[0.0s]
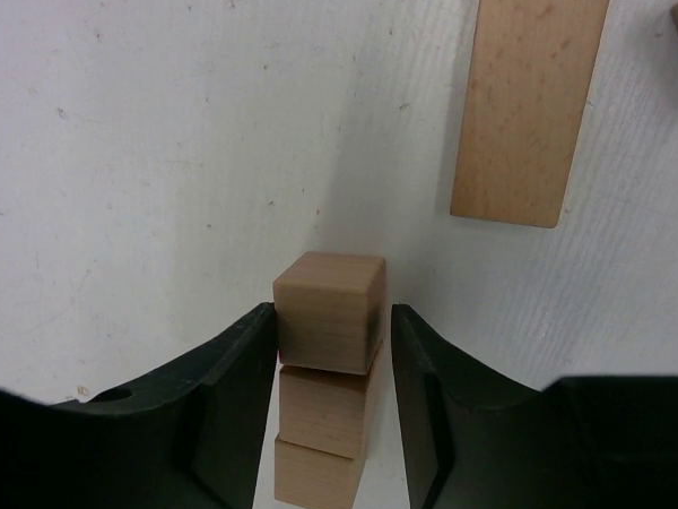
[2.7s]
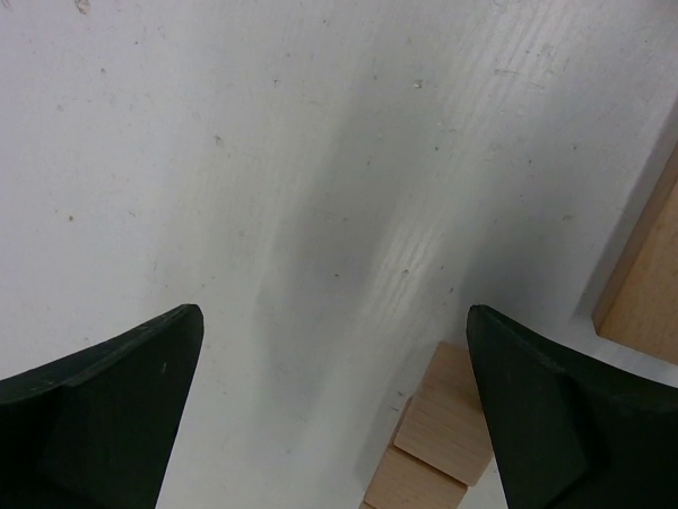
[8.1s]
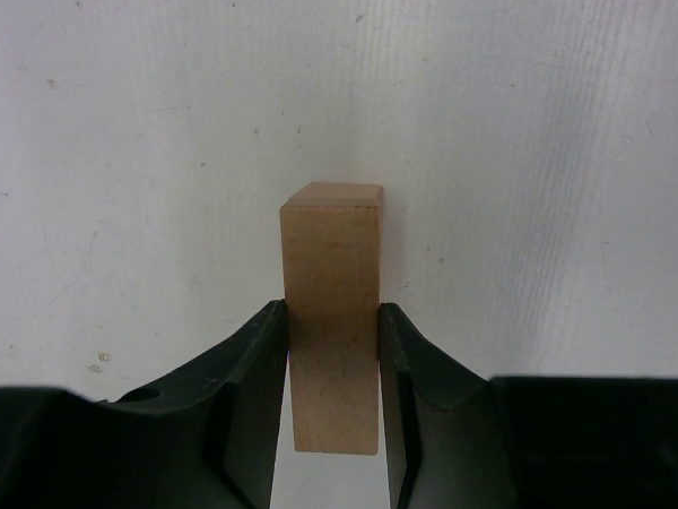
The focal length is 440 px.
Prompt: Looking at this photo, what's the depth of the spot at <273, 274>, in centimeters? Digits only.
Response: 20

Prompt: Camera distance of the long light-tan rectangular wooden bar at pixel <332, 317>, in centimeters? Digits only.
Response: 14

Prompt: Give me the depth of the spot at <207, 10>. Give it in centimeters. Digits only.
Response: 17

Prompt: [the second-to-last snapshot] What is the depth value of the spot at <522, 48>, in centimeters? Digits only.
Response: 13

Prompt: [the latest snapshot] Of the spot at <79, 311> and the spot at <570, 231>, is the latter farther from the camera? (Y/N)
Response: N

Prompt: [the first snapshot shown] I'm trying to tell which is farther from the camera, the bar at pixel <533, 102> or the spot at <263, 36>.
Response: spot at <263, 36>

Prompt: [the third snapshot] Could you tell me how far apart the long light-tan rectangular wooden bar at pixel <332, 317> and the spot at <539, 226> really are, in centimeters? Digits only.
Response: 9

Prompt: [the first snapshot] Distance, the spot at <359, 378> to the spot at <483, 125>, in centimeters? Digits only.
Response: 9

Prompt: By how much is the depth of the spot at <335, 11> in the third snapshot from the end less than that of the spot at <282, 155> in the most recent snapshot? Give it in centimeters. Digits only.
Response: 4

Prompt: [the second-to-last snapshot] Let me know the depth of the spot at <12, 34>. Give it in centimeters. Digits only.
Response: 21

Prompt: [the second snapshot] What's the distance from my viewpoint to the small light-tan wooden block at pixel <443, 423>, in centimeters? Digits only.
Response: 14

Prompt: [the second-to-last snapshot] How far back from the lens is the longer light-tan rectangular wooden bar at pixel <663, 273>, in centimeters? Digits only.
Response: 12

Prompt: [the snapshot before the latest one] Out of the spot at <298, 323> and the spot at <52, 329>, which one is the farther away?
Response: spot at <52, 329>

